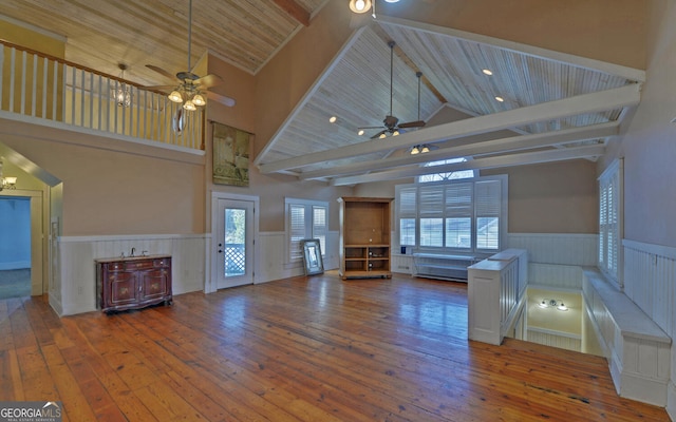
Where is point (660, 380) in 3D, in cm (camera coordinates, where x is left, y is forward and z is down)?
(-260, 239, 136)

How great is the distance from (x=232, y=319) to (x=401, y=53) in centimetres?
552

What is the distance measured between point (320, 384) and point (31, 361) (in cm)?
309

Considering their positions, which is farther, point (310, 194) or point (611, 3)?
point (310, 194)

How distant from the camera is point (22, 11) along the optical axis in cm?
488

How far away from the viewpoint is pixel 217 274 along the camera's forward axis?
6.41 meters

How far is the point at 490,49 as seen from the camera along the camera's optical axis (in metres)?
3.82

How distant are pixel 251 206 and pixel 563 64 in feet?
20.3

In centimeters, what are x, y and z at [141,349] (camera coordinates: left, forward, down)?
(228, 343, 161)

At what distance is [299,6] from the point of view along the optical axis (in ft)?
19.0

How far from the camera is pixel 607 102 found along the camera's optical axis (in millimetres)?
3197

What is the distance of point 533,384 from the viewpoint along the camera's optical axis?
2.69m

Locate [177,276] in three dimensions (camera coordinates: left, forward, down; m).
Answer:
(3.24, 6.01, 1.34)

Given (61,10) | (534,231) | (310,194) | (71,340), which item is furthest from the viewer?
(310,194)

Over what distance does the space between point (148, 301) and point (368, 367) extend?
406cm

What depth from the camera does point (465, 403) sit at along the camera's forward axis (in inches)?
94.7

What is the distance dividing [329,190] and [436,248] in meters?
3.72

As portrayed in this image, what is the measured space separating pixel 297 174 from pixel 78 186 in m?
4.65

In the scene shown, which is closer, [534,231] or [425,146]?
[425,146]

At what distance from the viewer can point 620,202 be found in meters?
3.96

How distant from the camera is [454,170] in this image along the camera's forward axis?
23.3ft

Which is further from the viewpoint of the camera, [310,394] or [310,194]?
[310,194]

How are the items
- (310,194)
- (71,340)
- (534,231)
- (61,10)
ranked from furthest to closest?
1. (310,194)
2. (534,231)
3. (61,10)
4. (71,340)
